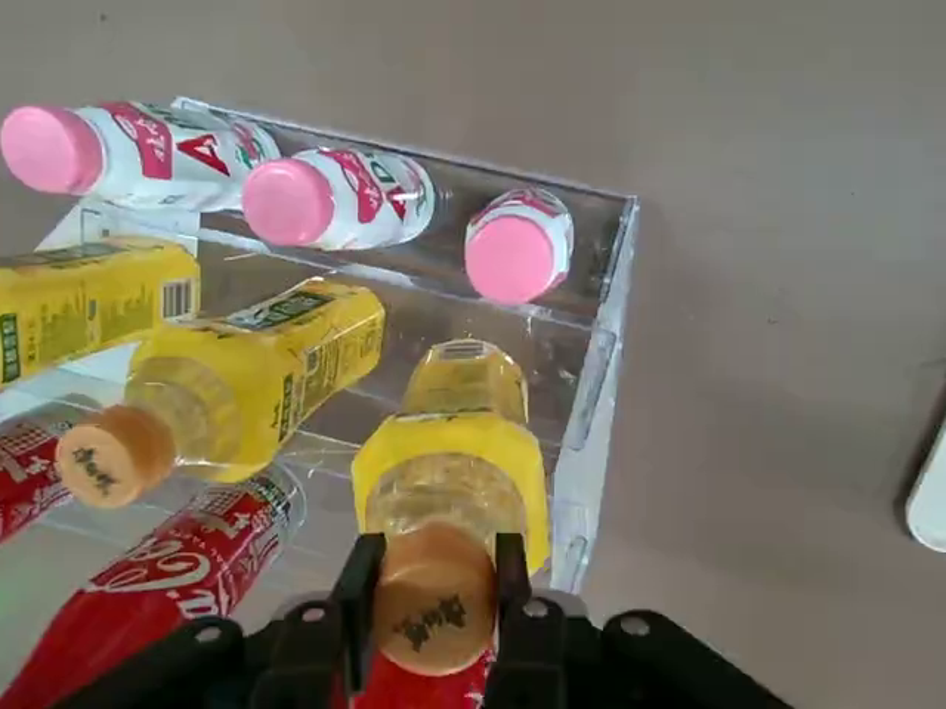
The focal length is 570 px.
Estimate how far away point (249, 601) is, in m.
0.572
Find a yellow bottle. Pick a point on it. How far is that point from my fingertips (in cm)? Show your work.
Where the fingertips would meet: at (443, 557), depth: about 15.6 cm
Yellow bottle: at (218, 390), depth: about 21.0 cm
Ahead = object depth - fingertip depth = 21.0 - 15.6 = 5.4 cm
Right of the fingertips: about -8.6 cm
Down from the fingertips: about -4.2 cm
Total distance = sqrt(ahead^2 + right^2 + down^2) = sqrt(5.4^2 + (-8.6)^2 + (-4.2)^2) = 11.0 cm
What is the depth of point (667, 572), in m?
0.504
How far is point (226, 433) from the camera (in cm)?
21.3
